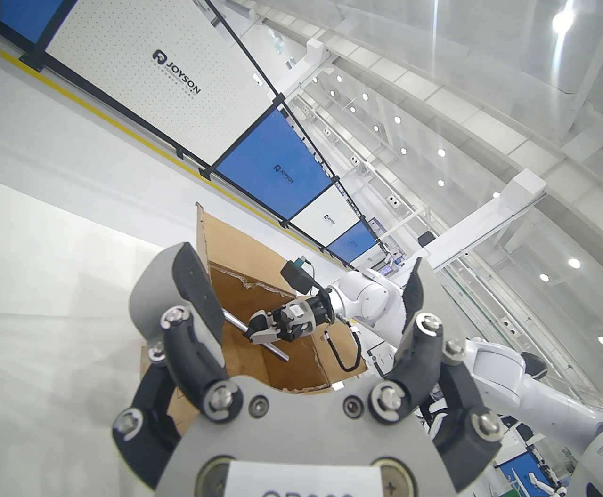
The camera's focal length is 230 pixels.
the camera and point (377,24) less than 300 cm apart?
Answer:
no
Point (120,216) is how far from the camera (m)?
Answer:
1.191 m
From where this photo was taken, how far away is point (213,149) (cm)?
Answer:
222.1 cm
